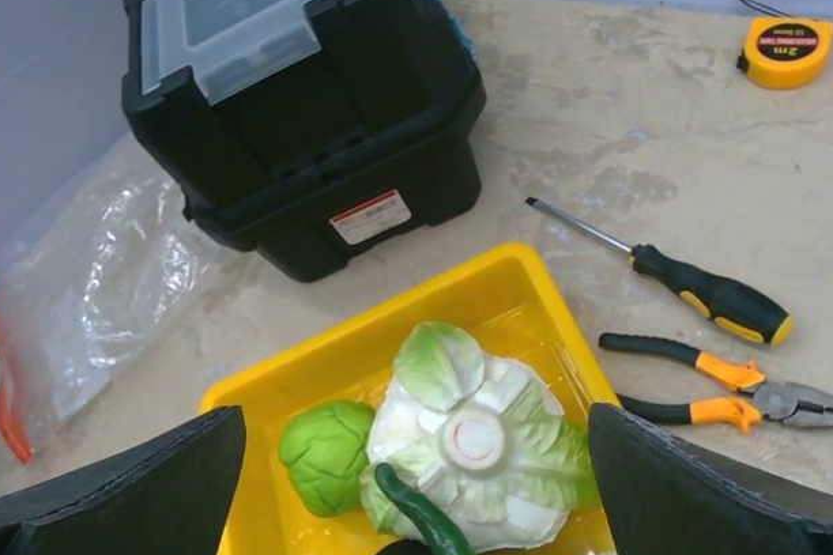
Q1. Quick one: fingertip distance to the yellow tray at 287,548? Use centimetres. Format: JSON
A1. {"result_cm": 30}

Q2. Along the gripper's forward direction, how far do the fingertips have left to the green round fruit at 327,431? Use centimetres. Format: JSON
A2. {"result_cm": 11}

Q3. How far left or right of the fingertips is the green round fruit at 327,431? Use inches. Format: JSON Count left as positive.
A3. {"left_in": 2}

